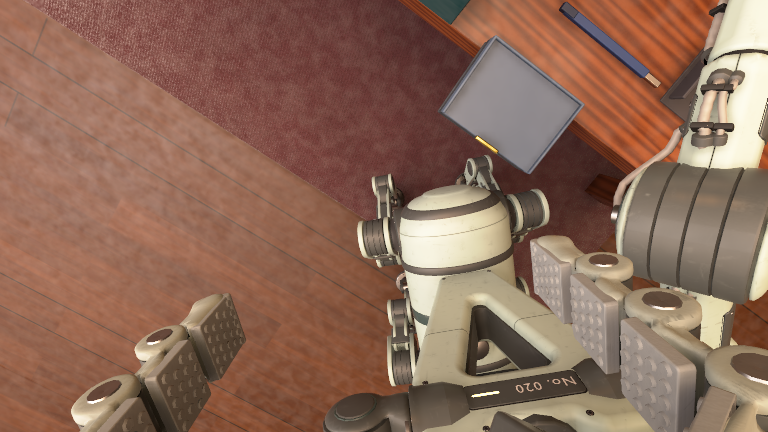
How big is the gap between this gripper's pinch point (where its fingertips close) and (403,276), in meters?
1.326

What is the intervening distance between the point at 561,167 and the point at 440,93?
51.3cm

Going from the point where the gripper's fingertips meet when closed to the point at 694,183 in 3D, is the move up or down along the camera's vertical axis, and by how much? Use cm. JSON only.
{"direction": "up", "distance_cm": 5.0}

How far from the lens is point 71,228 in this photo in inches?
56.03

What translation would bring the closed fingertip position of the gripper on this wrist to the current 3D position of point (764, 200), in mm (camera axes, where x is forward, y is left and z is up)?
(62, -213, 38)

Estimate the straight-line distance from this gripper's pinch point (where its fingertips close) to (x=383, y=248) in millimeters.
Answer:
741

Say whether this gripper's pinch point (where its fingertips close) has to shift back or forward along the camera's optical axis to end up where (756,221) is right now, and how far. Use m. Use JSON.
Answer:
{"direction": "forward", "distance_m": 0.060}

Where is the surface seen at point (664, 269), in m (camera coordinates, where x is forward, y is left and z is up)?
(0.245, -0.184, -0.035)

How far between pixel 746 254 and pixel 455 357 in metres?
0.405

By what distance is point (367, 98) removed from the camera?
1.282 meters

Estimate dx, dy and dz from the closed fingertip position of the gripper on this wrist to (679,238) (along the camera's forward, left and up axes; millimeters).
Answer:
(85, -184, 16)

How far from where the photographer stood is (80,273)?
1.474 meters

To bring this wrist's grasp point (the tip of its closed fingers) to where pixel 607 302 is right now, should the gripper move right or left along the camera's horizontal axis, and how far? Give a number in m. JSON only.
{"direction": "right", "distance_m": 0.057}

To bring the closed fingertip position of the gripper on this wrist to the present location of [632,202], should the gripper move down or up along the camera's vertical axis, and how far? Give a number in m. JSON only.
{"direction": "up", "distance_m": 0.039}

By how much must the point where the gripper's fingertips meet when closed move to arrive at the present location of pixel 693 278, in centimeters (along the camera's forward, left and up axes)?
(8.9, -19.6, -1.0)

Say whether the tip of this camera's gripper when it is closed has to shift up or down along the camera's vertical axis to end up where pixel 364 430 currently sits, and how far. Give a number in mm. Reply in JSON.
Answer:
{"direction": "down", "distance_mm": 229}

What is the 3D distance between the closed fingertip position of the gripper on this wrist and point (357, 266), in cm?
133.5

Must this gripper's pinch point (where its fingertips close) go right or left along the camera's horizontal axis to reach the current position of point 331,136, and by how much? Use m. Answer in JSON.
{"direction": "left", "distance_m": 0.184}

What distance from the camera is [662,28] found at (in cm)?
55.3

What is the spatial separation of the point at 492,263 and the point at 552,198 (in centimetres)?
70.8
